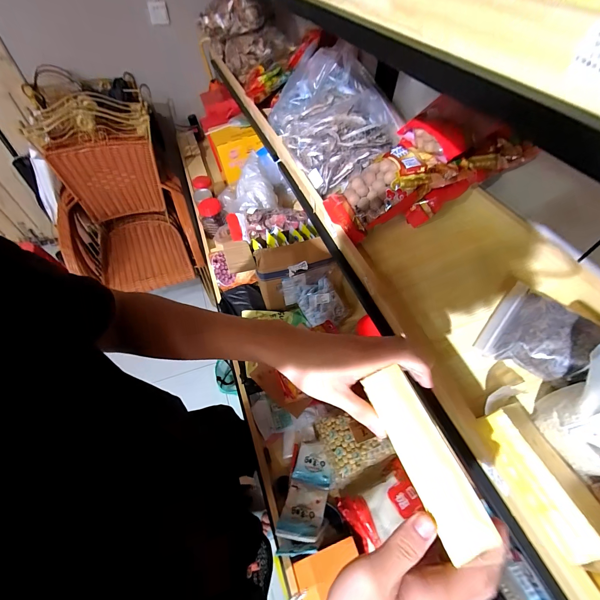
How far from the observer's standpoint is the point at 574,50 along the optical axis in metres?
0.21

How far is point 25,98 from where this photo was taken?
1.39 metres

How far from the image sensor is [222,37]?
1.28 metres

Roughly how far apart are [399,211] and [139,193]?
1301 millimetres

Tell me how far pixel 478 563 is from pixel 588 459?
0.24 meters

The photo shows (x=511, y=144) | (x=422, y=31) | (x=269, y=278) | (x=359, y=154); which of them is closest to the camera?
(x=422, y=31)

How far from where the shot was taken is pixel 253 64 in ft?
4.11

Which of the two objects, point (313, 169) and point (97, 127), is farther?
point (97, 127)

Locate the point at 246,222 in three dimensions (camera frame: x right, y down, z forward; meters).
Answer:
(-0.189, -0.272, 1.006)

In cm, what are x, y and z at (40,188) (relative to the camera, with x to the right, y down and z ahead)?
(-119.0, -51.1, 131.1)

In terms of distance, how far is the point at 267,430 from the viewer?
30.19 inches

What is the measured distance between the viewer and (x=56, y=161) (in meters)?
1.15

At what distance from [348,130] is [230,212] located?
585mm

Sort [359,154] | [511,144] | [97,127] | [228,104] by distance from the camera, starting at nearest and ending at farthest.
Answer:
1. [511,144]
2. [359,154]
3. [97,127]
4. [228,104]

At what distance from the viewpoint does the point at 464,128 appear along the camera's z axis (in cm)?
56.0

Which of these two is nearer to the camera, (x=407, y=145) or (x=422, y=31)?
(x=422, y=31)

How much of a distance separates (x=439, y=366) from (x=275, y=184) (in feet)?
3.36

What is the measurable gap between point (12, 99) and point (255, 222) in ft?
4.91

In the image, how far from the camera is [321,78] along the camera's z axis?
80.9cm

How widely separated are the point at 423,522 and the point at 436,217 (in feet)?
1.94

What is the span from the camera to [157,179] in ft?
4.45

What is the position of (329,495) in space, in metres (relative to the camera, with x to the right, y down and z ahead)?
(0.070, 0.463, 0.677)

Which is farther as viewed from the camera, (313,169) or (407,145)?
(313,169)
